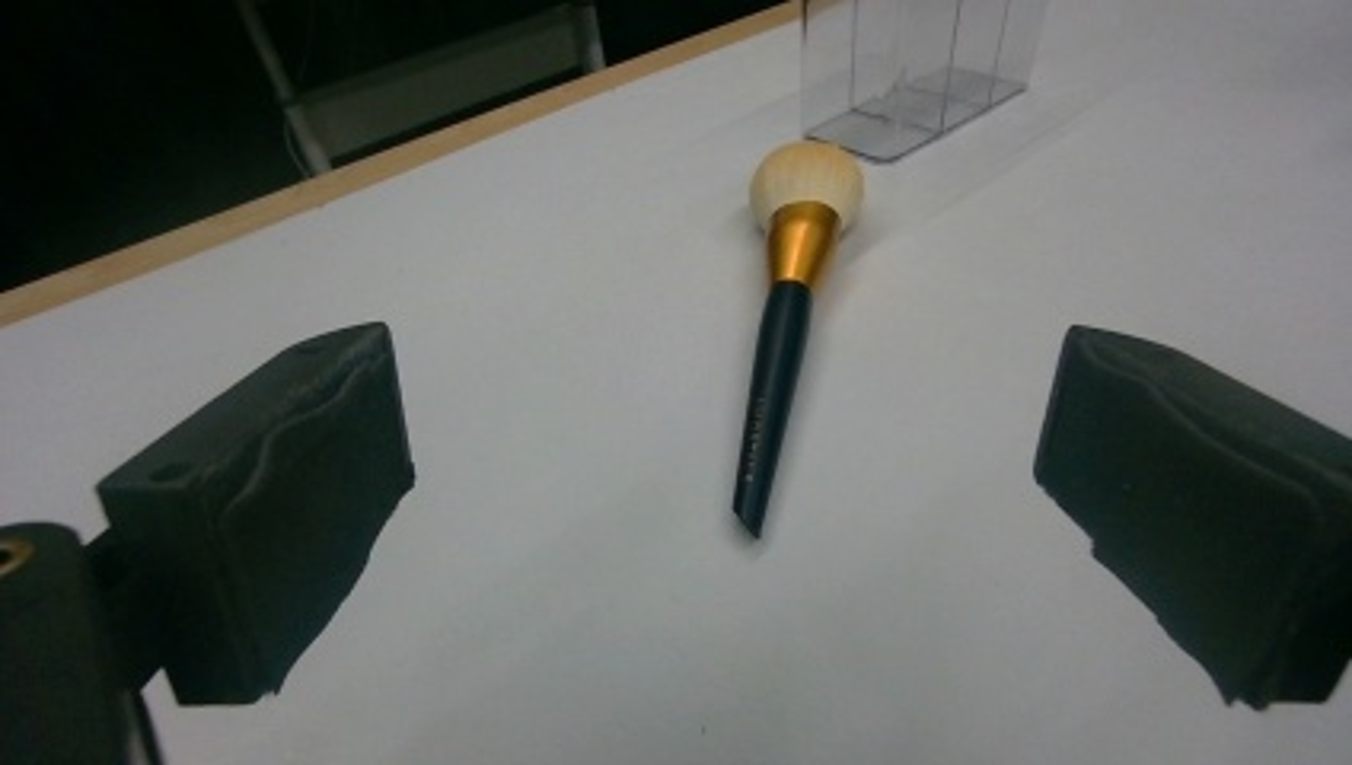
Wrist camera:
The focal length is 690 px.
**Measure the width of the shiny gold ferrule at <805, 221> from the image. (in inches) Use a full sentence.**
The span of the shiny gold ferrule at <805, 221> from edge to edge is 1.0 inches.

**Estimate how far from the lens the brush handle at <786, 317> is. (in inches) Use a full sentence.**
From where the picture was taken, the brush handle at <786, 317> is about 9.2 inches away.

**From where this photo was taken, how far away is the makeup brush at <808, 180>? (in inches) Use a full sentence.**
The picture puts the makeup brush at <808, 180> at a depth of 10.9 inches.

